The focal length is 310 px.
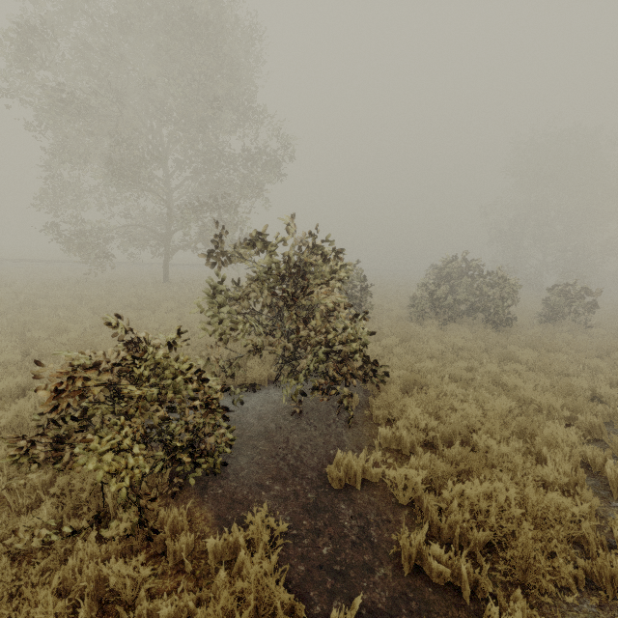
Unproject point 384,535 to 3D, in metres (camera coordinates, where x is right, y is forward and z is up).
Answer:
(0.91, 3.69, -2.71)

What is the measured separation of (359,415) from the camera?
641 centimetres

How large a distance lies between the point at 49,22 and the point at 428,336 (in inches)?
926

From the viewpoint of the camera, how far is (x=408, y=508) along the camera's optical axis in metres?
4.11

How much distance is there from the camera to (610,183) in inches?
1289

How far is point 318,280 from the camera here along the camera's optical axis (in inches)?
232

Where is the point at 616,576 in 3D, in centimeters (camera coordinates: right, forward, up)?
(300, 301, -261)

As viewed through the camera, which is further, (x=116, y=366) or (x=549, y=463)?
(x=549, y=463)

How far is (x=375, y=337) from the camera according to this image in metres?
10.9

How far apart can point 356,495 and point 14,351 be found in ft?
29.1

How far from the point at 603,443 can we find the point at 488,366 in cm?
280

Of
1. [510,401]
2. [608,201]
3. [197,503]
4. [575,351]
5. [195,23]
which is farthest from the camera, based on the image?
[608,201]

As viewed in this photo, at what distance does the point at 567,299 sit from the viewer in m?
15.1

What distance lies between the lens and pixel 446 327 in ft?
45.5

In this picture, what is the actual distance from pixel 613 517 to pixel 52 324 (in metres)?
13.0

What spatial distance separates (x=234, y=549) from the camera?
3.28 m

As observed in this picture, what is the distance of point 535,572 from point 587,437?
411 cm

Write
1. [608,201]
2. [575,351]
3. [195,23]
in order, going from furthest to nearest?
[608,201], [195,23], [575,351]

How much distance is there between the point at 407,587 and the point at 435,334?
390 inches

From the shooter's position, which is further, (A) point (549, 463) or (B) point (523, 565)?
(A) point (549, 463)

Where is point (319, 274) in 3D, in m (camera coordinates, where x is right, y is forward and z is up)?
(0.19, 5.91, 0.66)

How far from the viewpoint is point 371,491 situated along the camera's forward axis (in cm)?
437
